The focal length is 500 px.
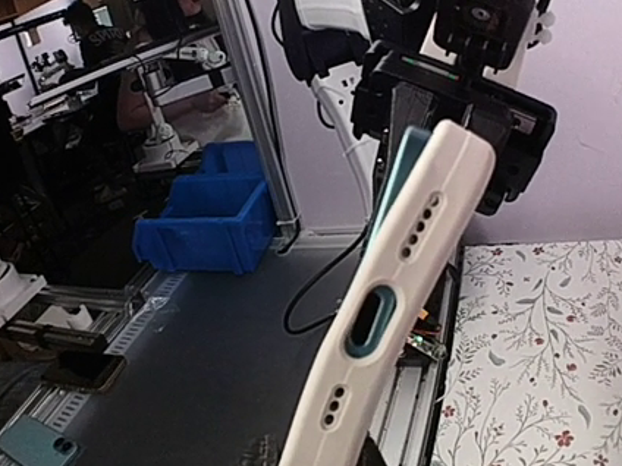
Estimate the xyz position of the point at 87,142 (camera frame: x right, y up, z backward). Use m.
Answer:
(-1.683, 0.662, -3.461)

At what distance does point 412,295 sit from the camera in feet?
0.261

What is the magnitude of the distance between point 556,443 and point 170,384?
18.84 inches

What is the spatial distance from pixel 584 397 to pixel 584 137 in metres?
0.394

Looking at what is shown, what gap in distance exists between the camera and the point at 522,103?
219mm

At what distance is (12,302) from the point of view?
2.801ft

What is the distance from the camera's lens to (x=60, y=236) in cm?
305.1

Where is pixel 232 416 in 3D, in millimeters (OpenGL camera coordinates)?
(-93, -221, -567)

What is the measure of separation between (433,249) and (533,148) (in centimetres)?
18.0

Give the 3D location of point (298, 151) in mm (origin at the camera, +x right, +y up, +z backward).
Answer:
(-21, 135, -822)

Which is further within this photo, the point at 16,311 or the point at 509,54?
the point at 16,311

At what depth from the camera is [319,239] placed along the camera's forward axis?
875 mm

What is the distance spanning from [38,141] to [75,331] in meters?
3.048

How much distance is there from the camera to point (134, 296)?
0.812 meters

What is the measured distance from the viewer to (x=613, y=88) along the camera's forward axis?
607 millimetres

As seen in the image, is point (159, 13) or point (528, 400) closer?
point (528, 400)

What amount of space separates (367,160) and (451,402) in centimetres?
29.8

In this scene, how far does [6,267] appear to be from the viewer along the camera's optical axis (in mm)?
867

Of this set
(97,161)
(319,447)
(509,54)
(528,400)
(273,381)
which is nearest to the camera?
(319,447)

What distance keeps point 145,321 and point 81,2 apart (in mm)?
3730

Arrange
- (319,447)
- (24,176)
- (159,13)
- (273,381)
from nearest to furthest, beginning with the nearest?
(319,447) → (273,381) → (159,13) → (24,176)

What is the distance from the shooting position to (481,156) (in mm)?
82

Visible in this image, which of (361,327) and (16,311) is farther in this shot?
(16,311)
